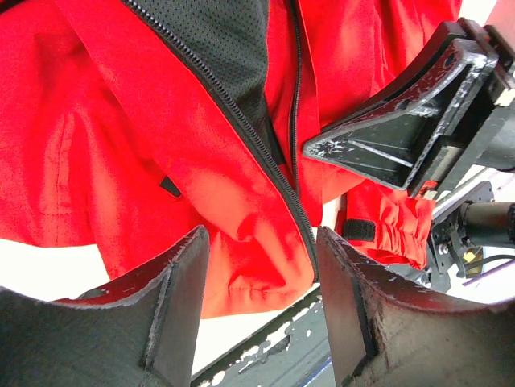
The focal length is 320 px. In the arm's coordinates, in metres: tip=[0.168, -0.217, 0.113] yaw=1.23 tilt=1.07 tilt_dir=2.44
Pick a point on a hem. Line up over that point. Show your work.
Hem: pixel (242, 301)
Where the gripper would land: (217, 231)
Gap right in the picture ≈ 0.035 m
Gap up in the picture ≈ -0.053 m
Picture right, in the arm's axes = (cos(yaw), sin(yaw)) = (cos(1.23), sin(1.23)) = (0.334, 0.942)
Picture up, in the arm's axes = (-sin(yaw), cos(yaw)) = (-0.942, 0.334)
Move = gap right · picture right + gap up · picture up = 0.035 · (0.334, 0.942) + (-0.053) · (-0.942, 0.334) = (0.062, 0.015) m
Goal = tip + move = (0.168, -0.217) + (0.062, 0.015) = (0.230, -0.202) m
Length of the move = √(0.062² + 0.015²) = 0.064 m
Lined up to begin with (within 0.02 m)? 0.064 ≥ 0.02, so no
